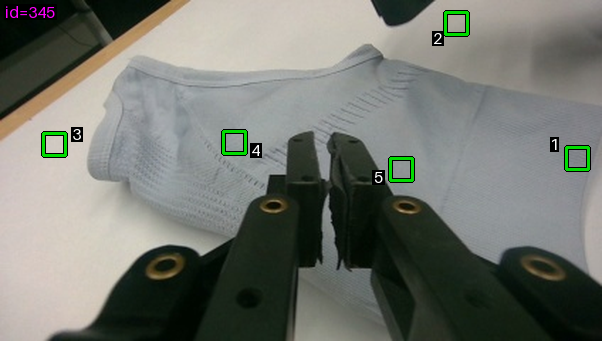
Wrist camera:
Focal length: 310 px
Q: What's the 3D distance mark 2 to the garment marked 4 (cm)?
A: 24.0 centimetres
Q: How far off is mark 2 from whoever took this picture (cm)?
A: 27.7 centimetres
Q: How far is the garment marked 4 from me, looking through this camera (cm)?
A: 16.3 centimetres
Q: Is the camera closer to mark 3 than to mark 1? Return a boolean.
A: False
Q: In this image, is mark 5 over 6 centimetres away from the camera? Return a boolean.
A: True
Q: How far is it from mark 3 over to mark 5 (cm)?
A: 30.5 centimetres
